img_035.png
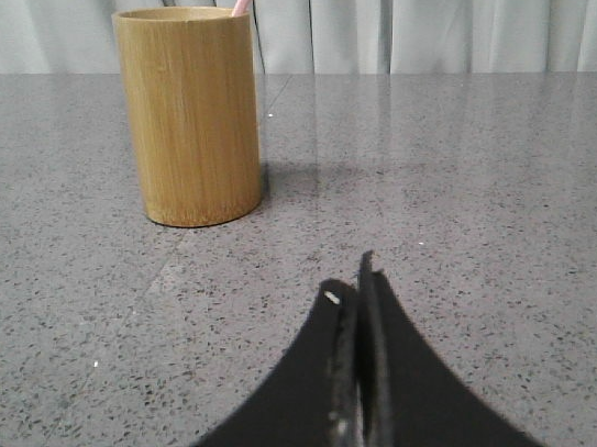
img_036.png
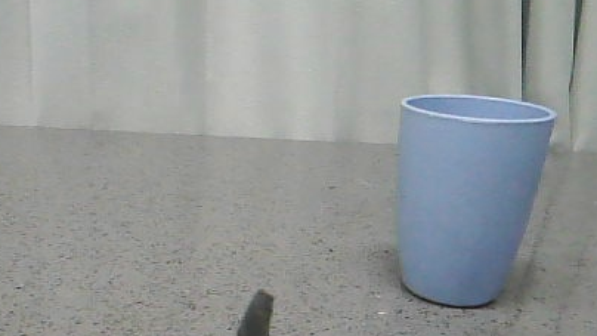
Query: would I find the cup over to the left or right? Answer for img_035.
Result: left
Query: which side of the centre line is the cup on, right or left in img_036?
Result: right
